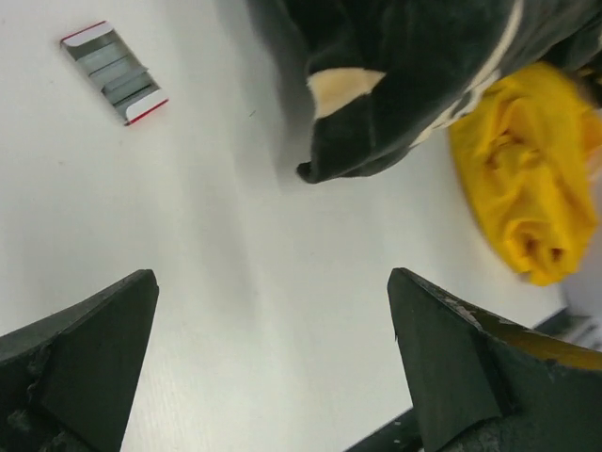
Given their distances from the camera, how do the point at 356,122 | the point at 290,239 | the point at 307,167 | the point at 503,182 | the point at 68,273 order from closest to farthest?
1. the point at 68,273
2. the point at 356,122
3. the point at 307,167
4. the point at 290,239
5. the point at 503,182

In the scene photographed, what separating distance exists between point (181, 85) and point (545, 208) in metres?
0.445

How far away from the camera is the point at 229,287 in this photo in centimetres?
31.5

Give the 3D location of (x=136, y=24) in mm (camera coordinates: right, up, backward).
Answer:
(-131, 160, -313)

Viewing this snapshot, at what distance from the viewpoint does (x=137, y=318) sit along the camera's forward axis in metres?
0.124

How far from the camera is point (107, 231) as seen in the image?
26.9cm

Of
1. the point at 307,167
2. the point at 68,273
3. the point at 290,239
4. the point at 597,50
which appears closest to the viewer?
the point at 68,273

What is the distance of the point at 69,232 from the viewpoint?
0.833ft

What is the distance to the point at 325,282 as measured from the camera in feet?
1.236

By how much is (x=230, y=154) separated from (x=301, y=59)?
0.147 m

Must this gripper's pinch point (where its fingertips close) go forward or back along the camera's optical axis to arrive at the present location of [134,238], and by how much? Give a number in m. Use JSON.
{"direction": "forward", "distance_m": 0.130}

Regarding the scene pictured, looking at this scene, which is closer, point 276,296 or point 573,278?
point 276,296

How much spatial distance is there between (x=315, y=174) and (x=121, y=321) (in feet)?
0.674

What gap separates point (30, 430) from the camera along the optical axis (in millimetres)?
69

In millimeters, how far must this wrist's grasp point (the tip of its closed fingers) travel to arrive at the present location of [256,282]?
187

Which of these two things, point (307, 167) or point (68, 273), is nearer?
point (68, 273)

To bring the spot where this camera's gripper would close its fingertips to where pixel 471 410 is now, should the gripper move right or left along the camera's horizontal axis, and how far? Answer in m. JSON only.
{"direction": "right", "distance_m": 0.047}

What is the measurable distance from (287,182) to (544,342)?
30.2 centimetres

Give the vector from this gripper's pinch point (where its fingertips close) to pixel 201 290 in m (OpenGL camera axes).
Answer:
(-0.064, -0.029, -0.153)

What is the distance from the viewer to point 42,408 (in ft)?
0.241

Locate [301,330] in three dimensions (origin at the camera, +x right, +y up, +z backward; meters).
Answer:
(0.000, -0.090, -0.349)

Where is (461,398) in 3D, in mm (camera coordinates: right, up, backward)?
(36, -39, -93)

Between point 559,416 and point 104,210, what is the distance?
274 millimetres

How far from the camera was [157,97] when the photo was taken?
30.3 centimetres

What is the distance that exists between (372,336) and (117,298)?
0.325 metres

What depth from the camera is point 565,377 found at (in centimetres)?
6.1

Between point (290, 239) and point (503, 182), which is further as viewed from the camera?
point (503, 182)
